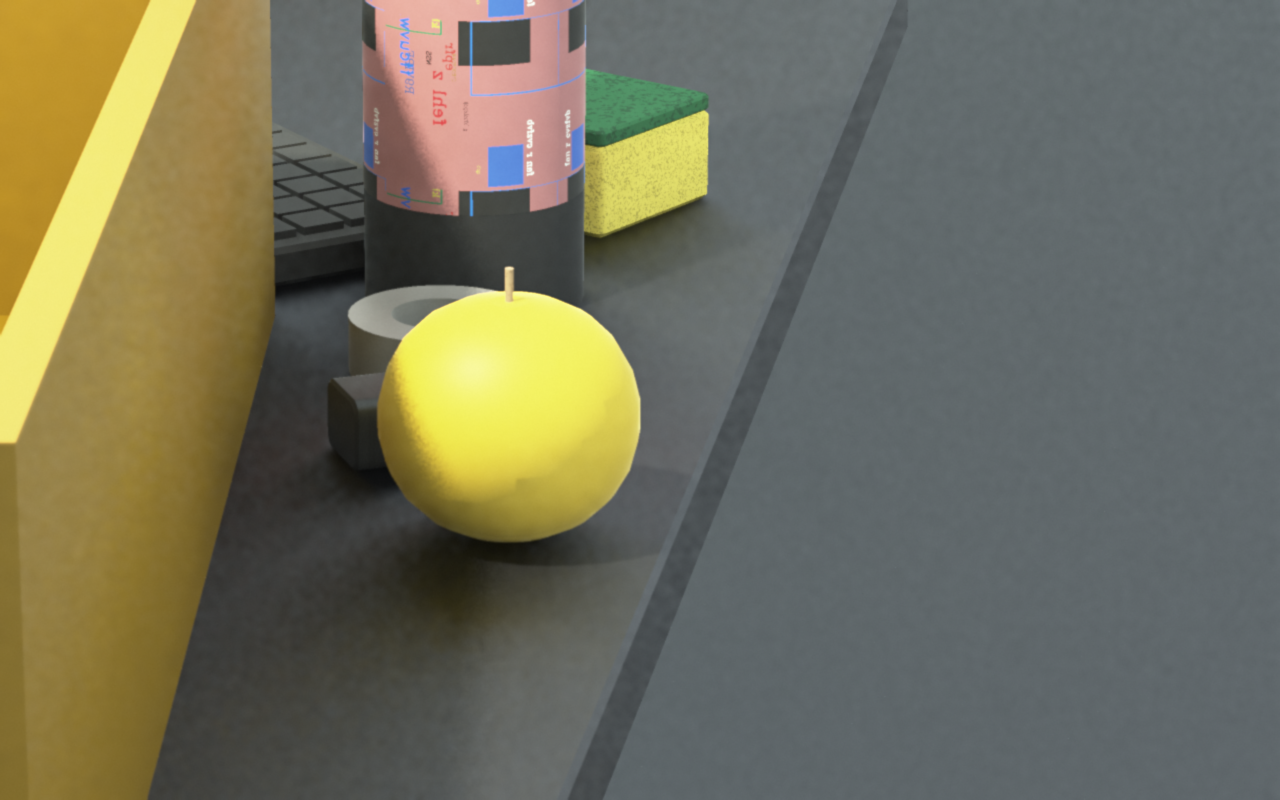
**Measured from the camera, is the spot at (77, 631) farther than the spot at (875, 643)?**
Nope

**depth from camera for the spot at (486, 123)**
148 cm

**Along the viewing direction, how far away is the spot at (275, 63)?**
183 cm

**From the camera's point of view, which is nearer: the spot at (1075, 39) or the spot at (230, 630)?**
The spot at (230, 630)

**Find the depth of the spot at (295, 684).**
121 cm

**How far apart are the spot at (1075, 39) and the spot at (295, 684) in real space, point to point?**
417 cm

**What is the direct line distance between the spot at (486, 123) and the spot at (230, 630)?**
29 cm

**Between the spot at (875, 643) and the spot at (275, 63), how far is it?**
174 cm

